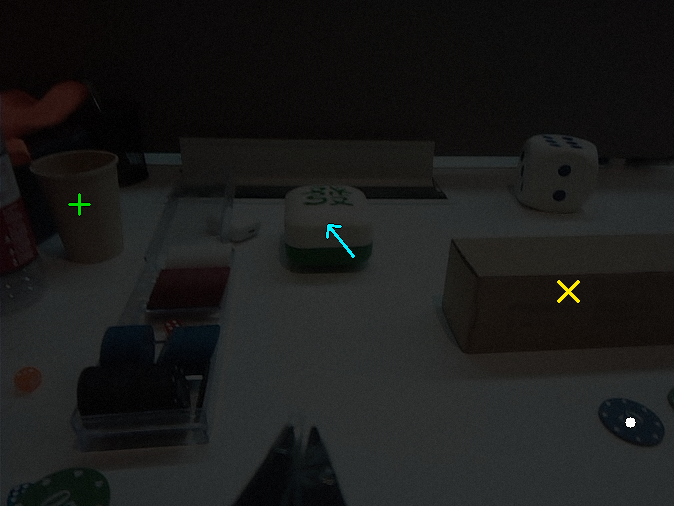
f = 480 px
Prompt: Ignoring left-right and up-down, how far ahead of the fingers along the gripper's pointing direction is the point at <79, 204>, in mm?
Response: 335mm.

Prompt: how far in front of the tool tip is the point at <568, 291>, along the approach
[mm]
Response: About 230mm.

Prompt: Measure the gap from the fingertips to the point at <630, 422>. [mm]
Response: Looks like 297mm.

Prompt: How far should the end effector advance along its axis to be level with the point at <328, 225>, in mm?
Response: Still 335mm.

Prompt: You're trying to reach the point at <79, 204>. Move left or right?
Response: The point at <79, 204>? left.

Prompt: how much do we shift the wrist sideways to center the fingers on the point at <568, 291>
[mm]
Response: Probably 169mm to the right.

